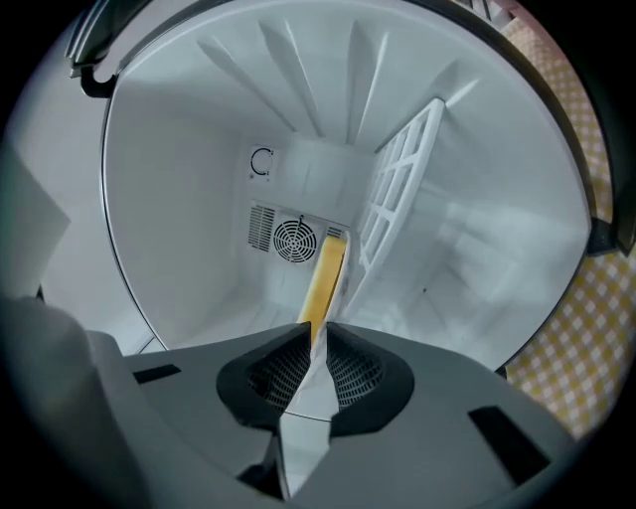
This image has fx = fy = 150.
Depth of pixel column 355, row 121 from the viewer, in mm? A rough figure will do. 109
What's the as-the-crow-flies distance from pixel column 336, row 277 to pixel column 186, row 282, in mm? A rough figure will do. 238
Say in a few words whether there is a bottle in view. No, no bottle.
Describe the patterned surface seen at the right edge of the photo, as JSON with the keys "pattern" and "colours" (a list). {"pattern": "checkered", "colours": ["yellow", "white"]}
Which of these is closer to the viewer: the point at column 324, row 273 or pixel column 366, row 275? pixel column 366, row 275
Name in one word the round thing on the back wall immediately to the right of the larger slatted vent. Fan
